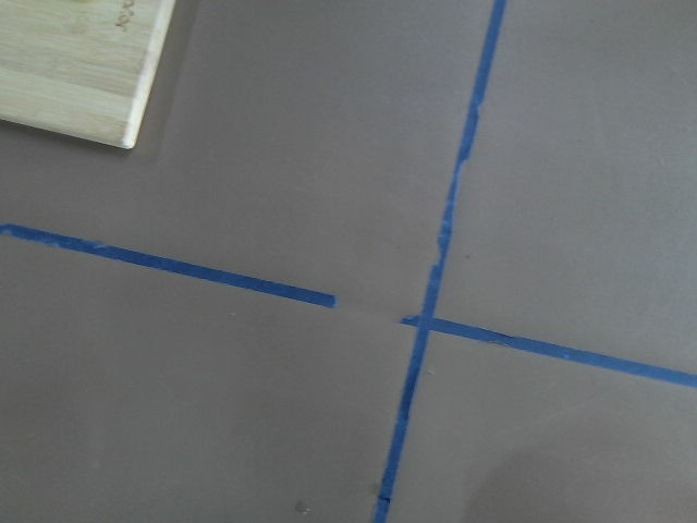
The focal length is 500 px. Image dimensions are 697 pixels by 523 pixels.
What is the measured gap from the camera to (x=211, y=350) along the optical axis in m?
0.39

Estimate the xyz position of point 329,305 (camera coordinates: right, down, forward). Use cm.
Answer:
(-1.6, 3.6, 39.6)

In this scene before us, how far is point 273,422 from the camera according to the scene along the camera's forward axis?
15.37 inches

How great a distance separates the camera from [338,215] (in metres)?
0.40

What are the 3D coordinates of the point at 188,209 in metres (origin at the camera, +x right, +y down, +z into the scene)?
(-0.127, -0.040, 0.397)

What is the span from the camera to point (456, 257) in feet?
1.31

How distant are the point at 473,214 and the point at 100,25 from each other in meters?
0.32

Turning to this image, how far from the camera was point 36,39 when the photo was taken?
385 mm

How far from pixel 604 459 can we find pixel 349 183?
295 mm

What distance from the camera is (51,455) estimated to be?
1.267 feet

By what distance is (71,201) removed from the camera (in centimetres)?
39.6

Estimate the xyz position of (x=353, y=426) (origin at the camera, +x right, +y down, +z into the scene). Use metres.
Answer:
(0.003, 0.129, 0.391)

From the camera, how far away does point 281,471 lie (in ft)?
1.27

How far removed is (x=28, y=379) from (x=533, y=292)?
0.40 metres

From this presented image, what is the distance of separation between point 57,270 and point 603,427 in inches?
17.53

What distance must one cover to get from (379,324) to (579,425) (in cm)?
17.6

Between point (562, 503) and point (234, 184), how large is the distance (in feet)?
1.17

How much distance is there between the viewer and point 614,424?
39.5 cm
